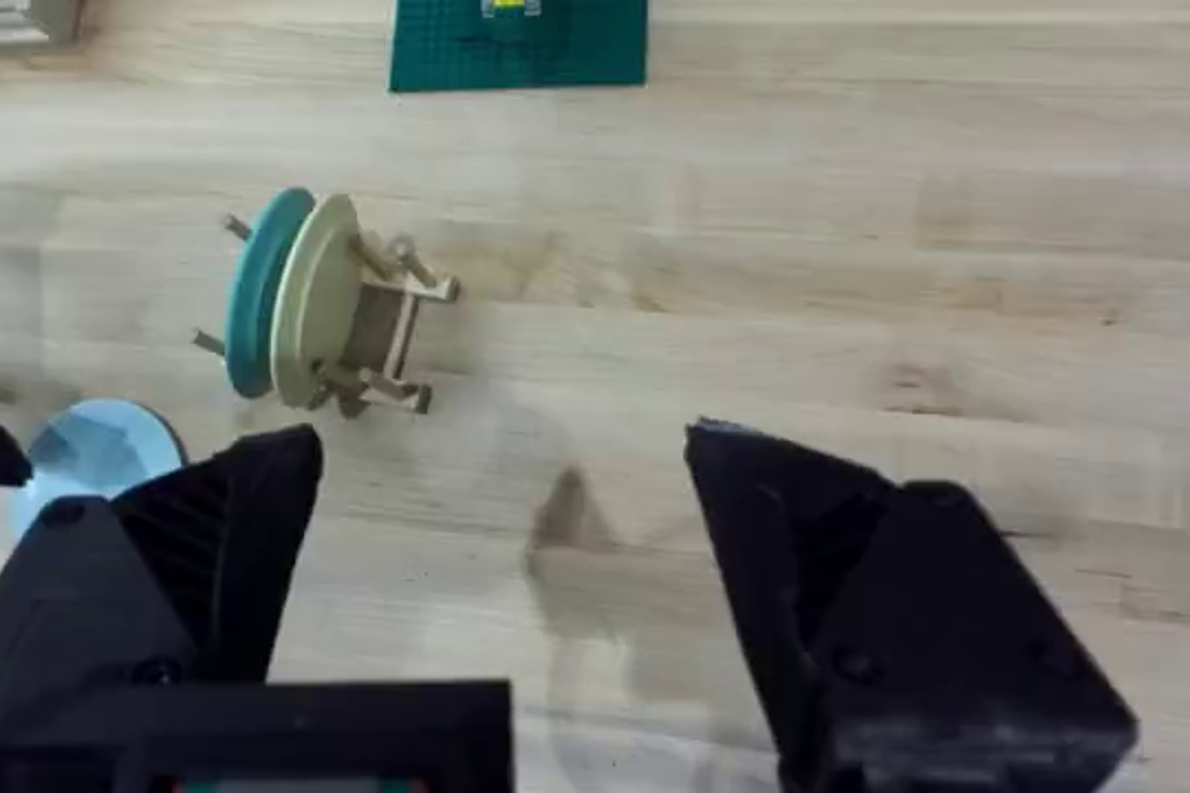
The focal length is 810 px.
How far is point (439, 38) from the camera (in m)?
0.517
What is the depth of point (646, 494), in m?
0.442
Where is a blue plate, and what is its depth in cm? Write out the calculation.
Position in the image: (285, 212)
Endpoints: (238, 390), (286, 191)
Size in the image = √((286 - 238)² + (390 - 191)²) = 205 px
Actual size ≈ 10.2 cm
Depth = focal length · actual size / size in the image = 810 · 10.2 / 205 = 40.3 cm
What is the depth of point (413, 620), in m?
0.451
